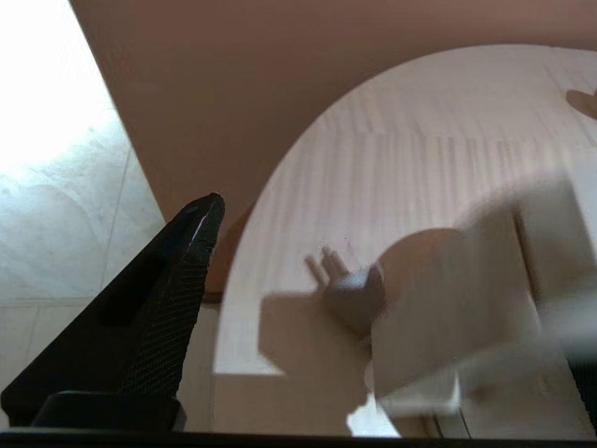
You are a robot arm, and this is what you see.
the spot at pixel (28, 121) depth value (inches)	54.2
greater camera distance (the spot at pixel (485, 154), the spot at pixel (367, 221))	spot at pixel (485, 154)
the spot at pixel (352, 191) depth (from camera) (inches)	11.3
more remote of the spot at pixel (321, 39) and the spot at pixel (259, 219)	spot at pixel (321, 39)
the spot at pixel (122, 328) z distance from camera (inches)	3.2
